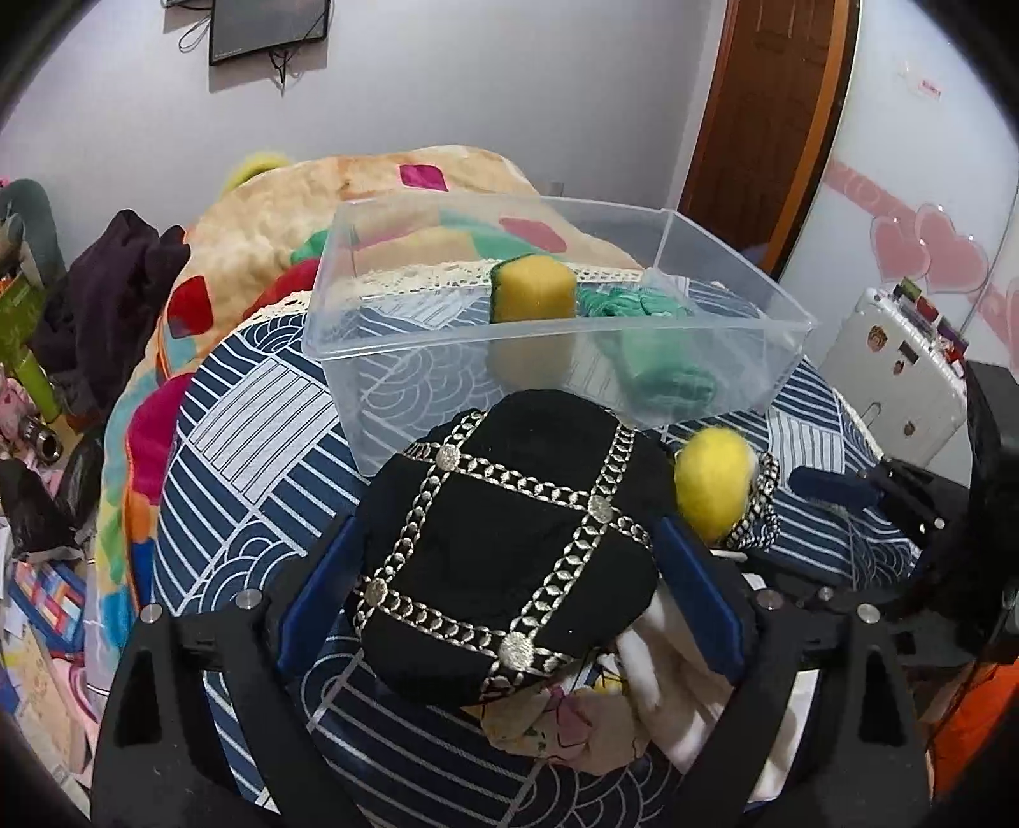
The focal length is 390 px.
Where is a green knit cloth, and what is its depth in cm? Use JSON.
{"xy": [663, 376], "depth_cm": 16.6}
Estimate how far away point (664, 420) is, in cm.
19.9
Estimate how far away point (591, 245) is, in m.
0.290
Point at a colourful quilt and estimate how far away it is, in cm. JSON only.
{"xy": [268, 211], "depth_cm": 48.6}
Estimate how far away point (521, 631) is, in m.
0.086
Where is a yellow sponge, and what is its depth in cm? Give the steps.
Position in the image: (532, 292)
Edge pixels: (491, 290), (576, 285)
Span in the image = sqrt((576 - 491)^2 + (290 - 285)^2) = 85 px
Physical span: about 3.8 cm
Distance = focal length * physical span / span in the image = 390 * 3.8 / 85 = 17.4 cm
